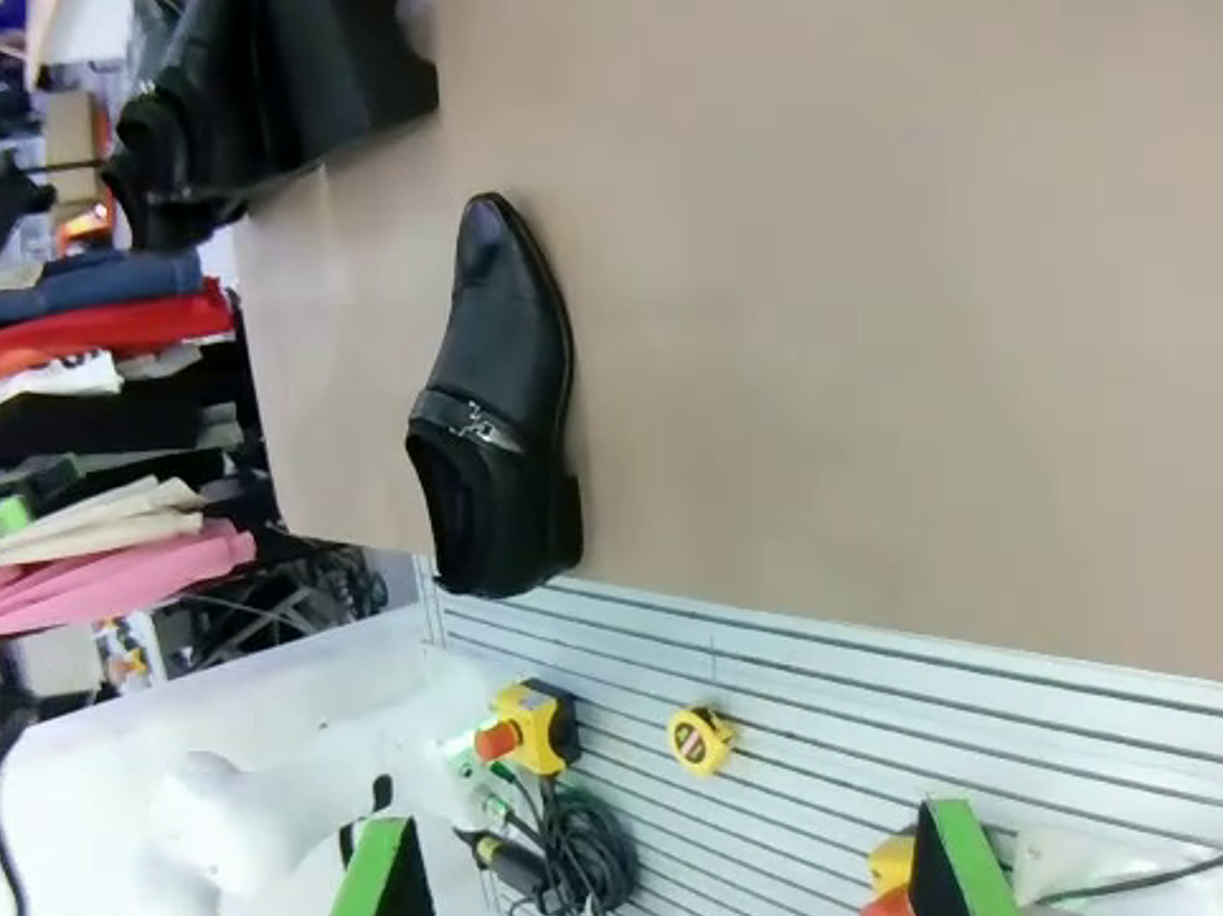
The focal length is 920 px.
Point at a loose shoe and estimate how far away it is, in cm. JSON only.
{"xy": [498, 407], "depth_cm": 58.3}
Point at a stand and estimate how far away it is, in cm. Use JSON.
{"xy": [338, 44], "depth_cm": 58.1}
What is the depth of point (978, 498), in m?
0.416
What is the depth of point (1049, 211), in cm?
34.8
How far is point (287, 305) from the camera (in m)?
0.928
